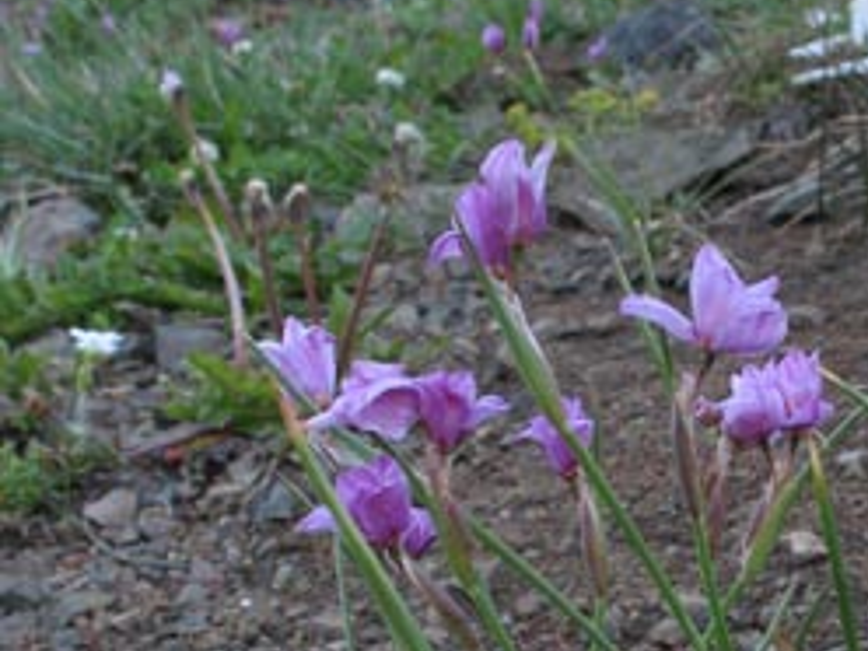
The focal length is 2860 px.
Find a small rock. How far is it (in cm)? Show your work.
Pixel: (663, 36)
Edges: (607, 43), (712, 26)
Apparent size = sqrt((712 - 607)^2 + (43 - 26)^2) = 106 px
True size ≈ 7.5 cm
Distance = focal length * true size / apparent size = 2860 * 7.5 / 106 = 202.4 cm
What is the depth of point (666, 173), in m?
1.66
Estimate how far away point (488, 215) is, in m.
0.71
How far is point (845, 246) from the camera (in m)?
1.51
